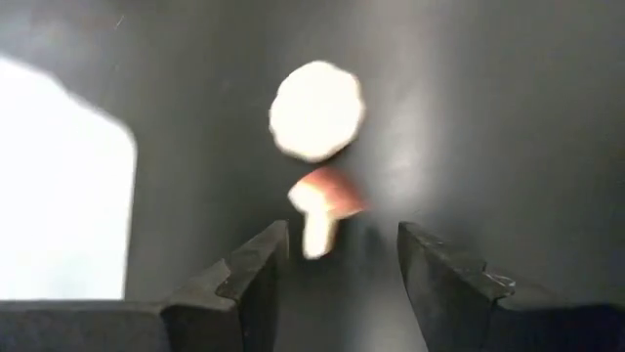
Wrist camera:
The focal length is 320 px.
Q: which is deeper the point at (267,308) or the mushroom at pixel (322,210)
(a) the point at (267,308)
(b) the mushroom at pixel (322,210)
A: b
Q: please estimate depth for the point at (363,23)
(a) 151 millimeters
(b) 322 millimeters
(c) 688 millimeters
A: a
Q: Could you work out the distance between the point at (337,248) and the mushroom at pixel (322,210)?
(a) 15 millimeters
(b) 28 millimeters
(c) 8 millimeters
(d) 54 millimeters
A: b
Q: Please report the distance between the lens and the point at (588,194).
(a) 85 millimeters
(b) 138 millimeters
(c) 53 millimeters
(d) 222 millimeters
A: b
